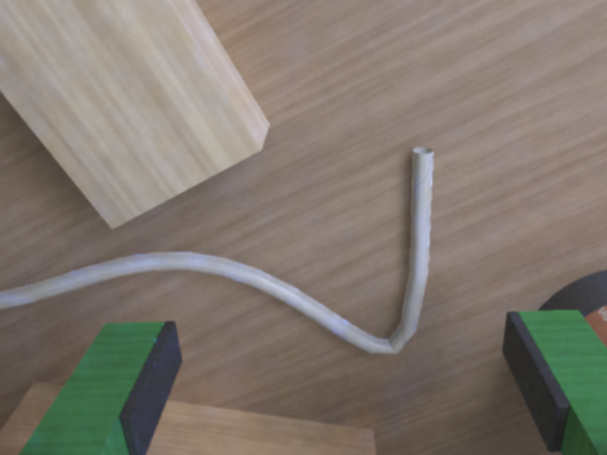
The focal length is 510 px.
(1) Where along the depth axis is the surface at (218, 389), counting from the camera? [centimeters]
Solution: Roughly 18.0cm
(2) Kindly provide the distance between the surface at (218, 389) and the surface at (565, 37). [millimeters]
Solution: Roughly 151mm
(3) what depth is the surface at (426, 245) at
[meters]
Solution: Roughly 0.147m
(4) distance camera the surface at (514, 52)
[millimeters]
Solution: Roughly 126mm
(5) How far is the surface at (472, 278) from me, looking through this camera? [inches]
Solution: Roughly 6.2in
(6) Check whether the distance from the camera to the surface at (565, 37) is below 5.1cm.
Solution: No
